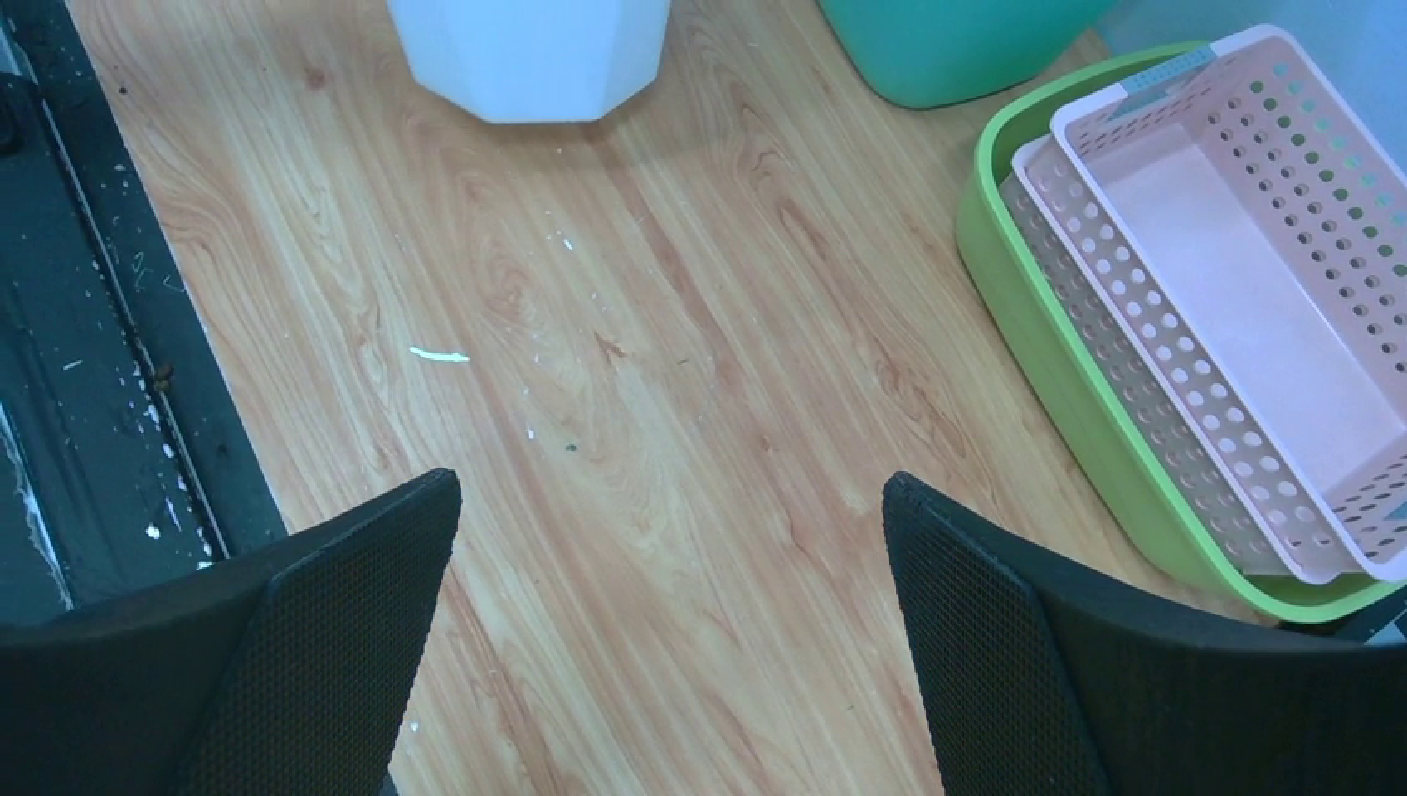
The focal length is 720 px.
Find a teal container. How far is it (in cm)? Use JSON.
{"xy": [939, 50], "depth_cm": 47.3}
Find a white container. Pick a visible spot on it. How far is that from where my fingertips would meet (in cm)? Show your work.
Where the fingertips would meet: pixel (668, 488), depth ≈ 14.9 cm
White container: pixel (525, 58), depth ≈ 39.3 cm
Forward = object depth − fingertip depth = 39.3 − 14.9 = 24.4 cm
Right of the fingertips ≈ -8.9 cm
Down from the fingertips ≈ -20.5 cm
Distance = √(forward² + right² + down²) = √(24.4² + (-8.9)² + (-20.5)²) = 33.1 cm
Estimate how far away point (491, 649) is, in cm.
37.9
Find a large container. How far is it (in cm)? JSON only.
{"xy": [1145, 501], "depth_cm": 41.3}
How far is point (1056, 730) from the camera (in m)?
0.08
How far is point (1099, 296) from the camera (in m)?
0.41
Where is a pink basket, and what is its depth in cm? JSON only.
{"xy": [1218, 183], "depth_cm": 51.3}
